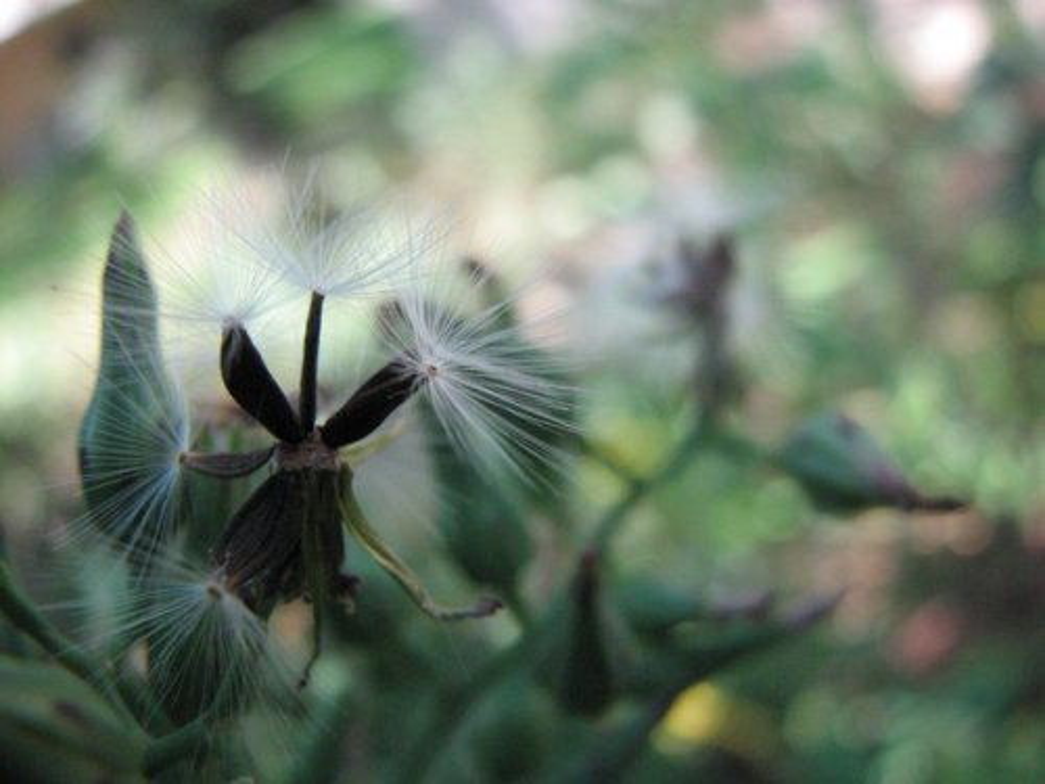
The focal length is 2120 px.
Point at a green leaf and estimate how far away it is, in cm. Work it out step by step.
Pixel: (132, 406)
Endpoints: (124, 214), (132, 544)
Span in pixels = √((132 − 124)² + (544 − 214)²) = 330 px
True span ≈ 1.2 cm
Distance = focal length × true span / span in pixels = 2120 × 1.2 / 330 = 7.7 cm
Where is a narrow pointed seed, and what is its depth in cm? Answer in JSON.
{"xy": [256, 385], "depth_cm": 7.1}
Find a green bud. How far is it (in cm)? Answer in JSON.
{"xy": [849, 469], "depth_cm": 9.2}
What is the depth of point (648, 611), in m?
0.091
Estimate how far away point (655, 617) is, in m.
0.091
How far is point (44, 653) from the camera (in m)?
0.076
